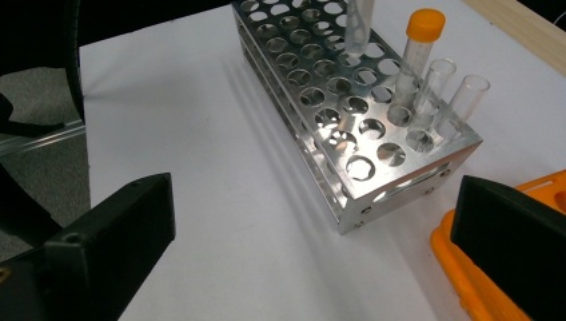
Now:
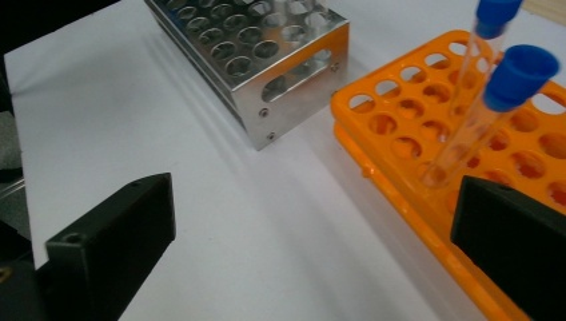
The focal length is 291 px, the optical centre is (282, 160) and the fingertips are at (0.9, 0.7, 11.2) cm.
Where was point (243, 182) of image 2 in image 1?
[323, 268]
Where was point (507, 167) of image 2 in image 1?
out of view
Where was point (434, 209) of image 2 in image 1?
out of view
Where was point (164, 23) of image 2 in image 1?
[255, 58]
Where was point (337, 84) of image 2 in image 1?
[437, 185]
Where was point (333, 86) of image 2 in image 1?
[432, 185]
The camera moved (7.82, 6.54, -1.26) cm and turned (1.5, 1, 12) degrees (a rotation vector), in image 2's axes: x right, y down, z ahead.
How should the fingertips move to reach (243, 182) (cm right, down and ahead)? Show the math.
Same point in image 1: (323, 268)
Lens distortion: small
Without the rotation = (323, 268) rotated by (-1.5, -1, -12) degrees = (341, 266)
Shift in x = 341 − 243 = 98 px
Pixels from centre = 341 − 282 = 59 px
Depth = (focal length × move right − pixels from centre × move ahead) / shift = (291 × 7.82 − 59 × (-1.26)) / 98 = (2275.62 − (-74.34)) / 98 = 2349.96 / 98 = 24.0 cm
Right of the camera = (x − centre x) × depth / focal length = (243 − 282) × 24.0 / 291 = -3.2 cm
Down from the camera = (y − centre y) × depth / focal length = (182 − 160) × 24.0 / 291 = 1.8 cm
Offset = (right, down, depth) − fingertips = (-3.2, 1.8, 24.0) − (0.9, 0.7, 11.2) = (-4.1, 1.1, 12.8) cm
Would the fingertips close on that exact spot? no
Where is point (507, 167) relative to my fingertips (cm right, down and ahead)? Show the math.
Same point in image 1: out of view, so can't triangulate
Depth ≈ 16.1 cm
Right of the camera ≈ 12.6 cm
Down from the camera ≈ 0.4 cm
Offset = (right, down, depth) − fingertips = (12.6, 0.4, 16.1) − (0.9, 0.7, 11.2) = (11.7, -0.3, 4.9) cm
Would the fingertips close on that exact spot? no
